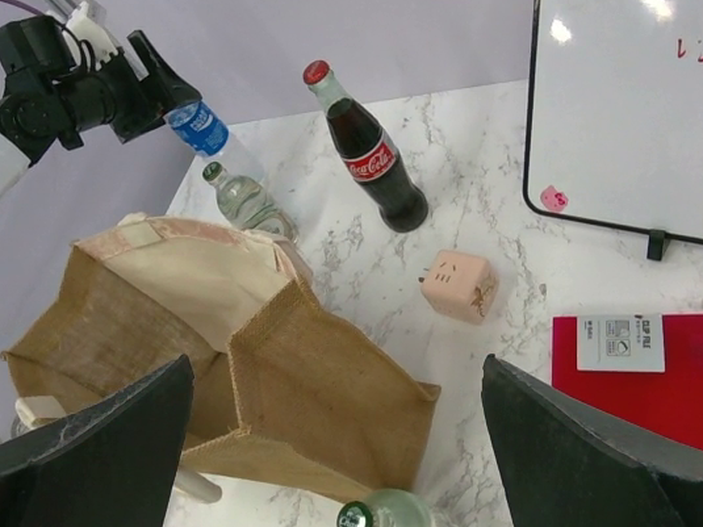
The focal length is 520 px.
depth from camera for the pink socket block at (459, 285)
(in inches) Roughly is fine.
21 in.
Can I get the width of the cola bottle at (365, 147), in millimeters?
53 mm.
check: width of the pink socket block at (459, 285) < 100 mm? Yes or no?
Yes.
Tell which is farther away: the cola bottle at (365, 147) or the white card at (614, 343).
The cola bottle.
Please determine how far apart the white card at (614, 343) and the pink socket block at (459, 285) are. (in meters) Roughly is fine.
0.15 m.
